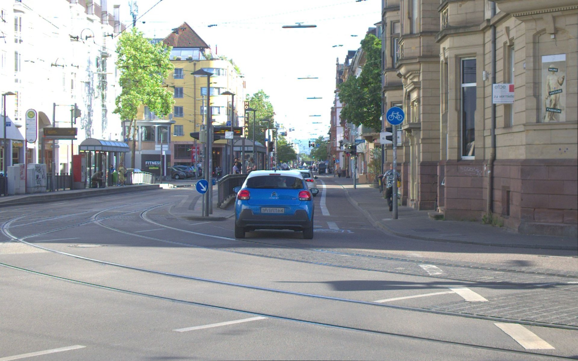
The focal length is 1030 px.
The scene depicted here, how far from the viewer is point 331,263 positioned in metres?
16.9

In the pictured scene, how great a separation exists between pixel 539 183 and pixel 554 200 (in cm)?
58

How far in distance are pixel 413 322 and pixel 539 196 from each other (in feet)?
43.2

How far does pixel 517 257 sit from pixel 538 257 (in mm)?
414

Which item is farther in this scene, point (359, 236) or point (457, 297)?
point (359, 236)

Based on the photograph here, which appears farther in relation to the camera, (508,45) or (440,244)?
(508,45)

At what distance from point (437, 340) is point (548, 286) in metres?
4.61

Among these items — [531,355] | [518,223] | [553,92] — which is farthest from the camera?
[518,223]

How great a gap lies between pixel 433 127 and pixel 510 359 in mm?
28771

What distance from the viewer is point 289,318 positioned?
445 inches

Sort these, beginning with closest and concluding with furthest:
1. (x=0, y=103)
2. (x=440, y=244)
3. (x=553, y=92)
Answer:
(x=440, y=244)
(x=553, y=92)
(x=0, y=103)

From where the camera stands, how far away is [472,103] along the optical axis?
29.8 meters

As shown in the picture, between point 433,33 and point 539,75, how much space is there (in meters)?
14.3

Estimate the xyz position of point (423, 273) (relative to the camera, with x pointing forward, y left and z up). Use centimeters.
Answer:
(1567, -208, -145)

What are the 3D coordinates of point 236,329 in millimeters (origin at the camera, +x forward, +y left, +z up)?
(10767, 533, -1583)

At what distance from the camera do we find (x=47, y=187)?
4394cm

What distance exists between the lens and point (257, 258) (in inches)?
713

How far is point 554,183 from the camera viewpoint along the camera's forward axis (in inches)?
910

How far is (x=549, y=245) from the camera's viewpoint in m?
20.8

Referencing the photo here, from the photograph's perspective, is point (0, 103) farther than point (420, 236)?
Yes

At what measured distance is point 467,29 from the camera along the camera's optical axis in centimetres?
2937

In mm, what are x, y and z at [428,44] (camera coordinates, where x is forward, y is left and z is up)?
(37742, -5173, 4827)

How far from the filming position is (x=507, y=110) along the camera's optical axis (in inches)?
1078
